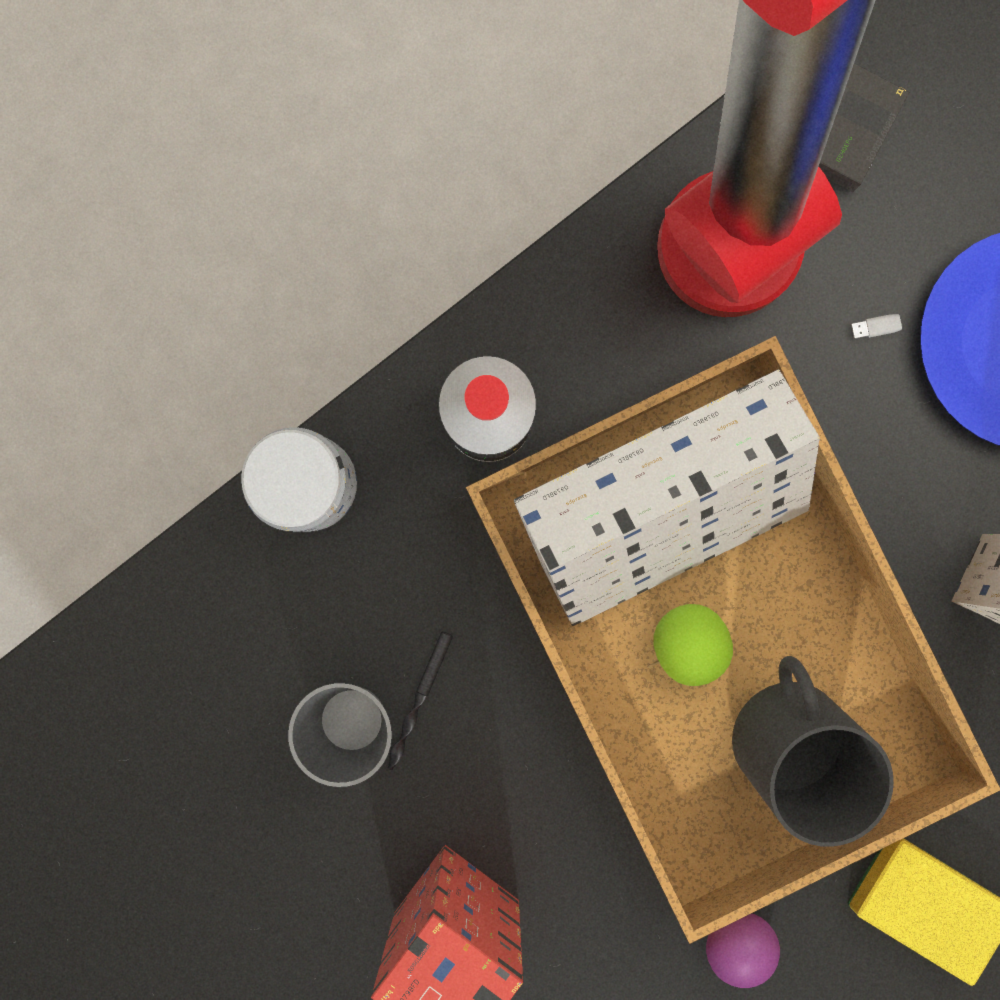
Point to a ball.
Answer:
[744,952]

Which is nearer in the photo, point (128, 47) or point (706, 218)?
point (706, 218)

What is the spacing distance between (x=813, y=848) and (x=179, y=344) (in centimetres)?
130.5

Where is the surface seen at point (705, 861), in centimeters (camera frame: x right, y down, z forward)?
(16.4, 28.8, 116.4)

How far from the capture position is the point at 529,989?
1.17m

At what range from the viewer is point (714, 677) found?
1.12 m

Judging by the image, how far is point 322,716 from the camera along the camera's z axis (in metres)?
1.17

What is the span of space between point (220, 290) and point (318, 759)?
1.16 metres

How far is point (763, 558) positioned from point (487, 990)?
1.353 ft

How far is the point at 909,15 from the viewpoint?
46.55 inches

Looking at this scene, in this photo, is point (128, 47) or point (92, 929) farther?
point (128, 47)

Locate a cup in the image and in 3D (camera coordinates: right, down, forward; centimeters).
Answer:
[340,734], at (-12.7, 18.7, 116.5)

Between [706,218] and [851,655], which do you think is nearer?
[706,218]

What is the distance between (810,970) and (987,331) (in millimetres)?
531

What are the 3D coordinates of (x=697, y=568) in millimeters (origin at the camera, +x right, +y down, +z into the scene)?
(158, 55, 1169)

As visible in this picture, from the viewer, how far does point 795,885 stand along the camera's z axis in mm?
1092

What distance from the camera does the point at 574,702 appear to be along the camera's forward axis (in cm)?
109.5

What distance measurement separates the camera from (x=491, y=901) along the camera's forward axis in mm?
1098

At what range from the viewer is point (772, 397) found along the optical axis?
101.9 centimetres
